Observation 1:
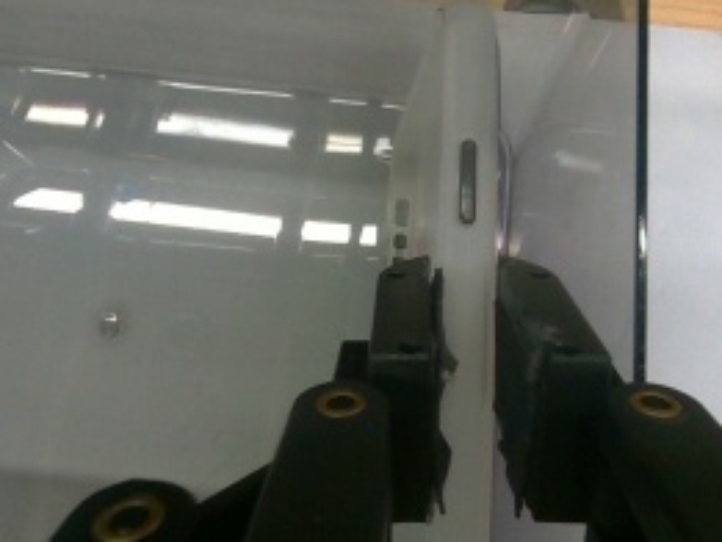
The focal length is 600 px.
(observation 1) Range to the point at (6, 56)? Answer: 20.5 centimeters
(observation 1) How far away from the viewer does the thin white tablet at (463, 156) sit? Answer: 9.8 centimeters
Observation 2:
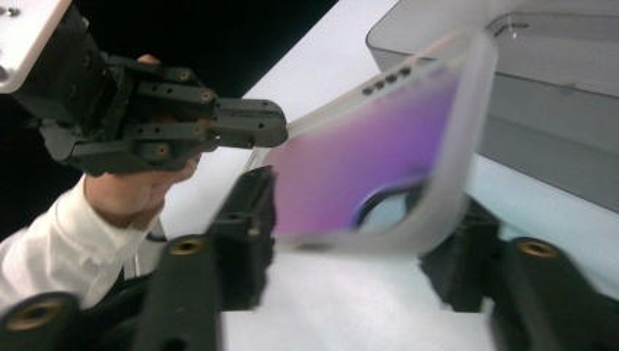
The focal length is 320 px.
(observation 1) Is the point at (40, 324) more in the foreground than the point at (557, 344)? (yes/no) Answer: No
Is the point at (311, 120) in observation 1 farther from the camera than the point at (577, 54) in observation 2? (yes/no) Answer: No
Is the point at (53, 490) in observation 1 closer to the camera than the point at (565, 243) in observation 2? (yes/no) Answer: Yes
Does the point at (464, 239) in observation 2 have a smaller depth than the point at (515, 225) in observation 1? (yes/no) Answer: Yes
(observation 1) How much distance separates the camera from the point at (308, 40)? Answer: 20.2 centimeters
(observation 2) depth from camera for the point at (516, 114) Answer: 18.8 centimeters
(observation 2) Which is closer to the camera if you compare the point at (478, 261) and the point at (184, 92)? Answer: The point at (478, 261)
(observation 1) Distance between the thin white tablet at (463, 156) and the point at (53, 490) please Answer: 14.8 centimeters
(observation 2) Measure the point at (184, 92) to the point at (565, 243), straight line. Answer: 24.9 centimeters
